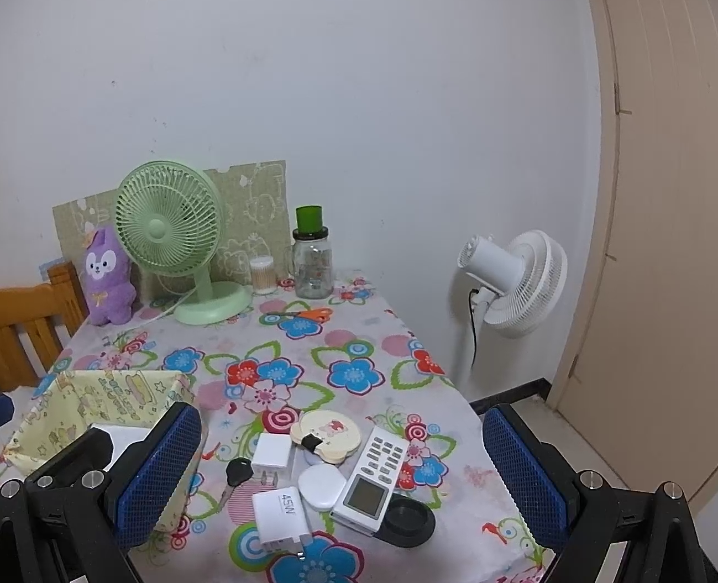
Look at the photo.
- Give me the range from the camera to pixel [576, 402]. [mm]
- roughly 1169 mm
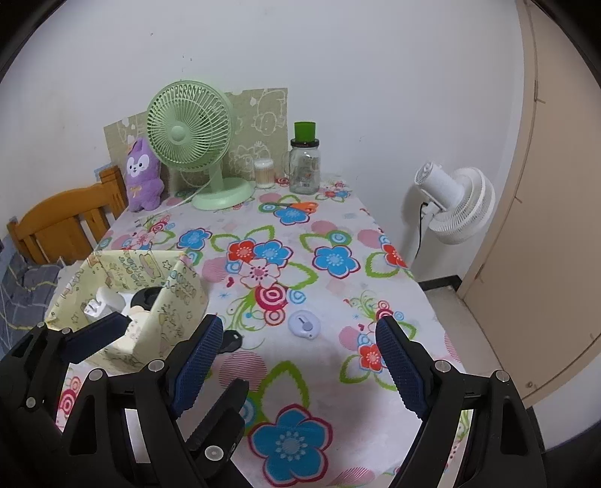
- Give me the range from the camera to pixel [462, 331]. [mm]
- roughly 1025 mm
